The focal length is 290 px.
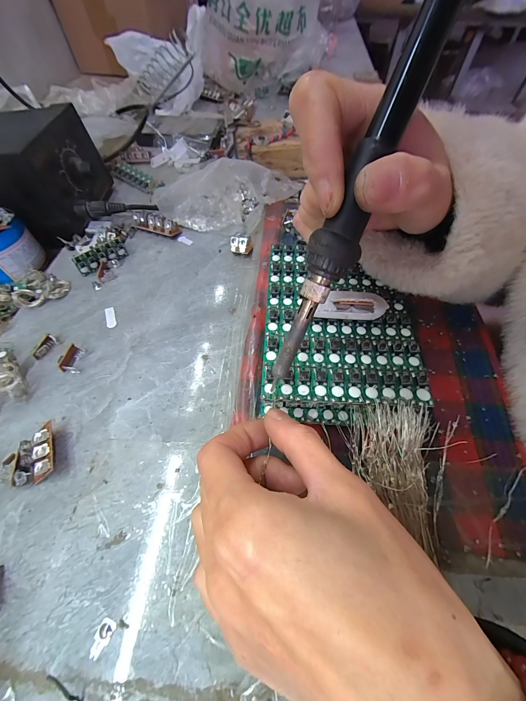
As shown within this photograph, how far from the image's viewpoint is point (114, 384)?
0.216 meters

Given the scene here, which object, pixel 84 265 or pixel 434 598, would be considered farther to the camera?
pixel 84 265

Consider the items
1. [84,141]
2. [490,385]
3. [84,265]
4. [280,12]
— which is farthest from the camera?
[280,12]

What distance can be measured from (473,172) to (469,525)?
18.7cm

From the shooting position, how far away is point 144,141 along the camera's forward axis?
0.418 metres

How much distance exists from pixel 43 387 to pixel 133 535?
0.128m

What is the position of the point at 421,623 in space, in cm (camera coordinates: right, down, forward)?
(4.1, 7.1, 7.4)

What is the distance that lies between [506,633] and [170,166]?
0.490 meters

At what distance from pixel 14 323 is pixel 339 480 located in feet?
0.932

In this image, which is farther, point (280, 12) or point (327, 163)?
point (280, 12)

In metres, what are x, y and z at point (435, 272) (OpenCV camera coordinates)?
(0.096, -0.043, 0.157)

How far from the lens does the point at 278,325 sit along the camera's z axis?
186 mm

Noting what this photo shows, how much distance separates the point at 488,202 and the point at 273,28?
0.523m

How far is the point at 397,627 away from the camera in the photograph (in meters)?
0.073

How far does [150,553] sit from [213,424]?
0.078m

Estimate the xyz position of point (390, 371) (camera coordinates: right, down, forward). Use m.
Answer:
(0.075, 0.013, 0.167)

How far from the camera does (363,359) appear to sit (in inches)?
6.79

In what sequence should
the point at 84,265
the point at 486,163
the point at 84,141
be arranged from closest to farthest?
the point at 486,163 → the point at 84,265 → the point at 84,141

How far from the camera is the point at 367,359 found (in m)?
0.172

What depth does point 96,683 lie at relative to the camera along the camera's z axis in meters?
0.132

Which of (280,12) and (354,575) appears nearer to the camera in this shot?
(354,575)

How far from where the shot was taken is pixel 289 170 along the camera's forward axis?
0.362 meters

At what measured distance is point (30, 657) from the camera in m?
0.137
